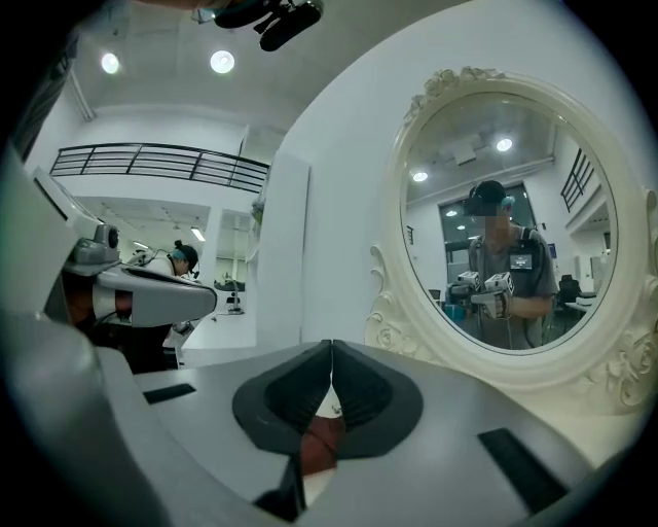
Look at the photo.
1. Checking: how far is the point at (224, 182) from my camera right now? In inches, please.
99.4 inches
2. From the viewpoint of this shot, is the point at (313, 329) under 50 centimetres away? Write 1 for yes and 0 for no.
0
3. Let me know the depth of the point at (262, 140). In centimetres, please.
309.7 centimetres
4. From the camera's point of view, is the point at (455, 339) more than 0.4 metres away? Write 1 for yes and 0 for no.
0
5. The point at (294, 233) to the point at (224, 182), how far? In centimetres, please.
289.7 centimetres
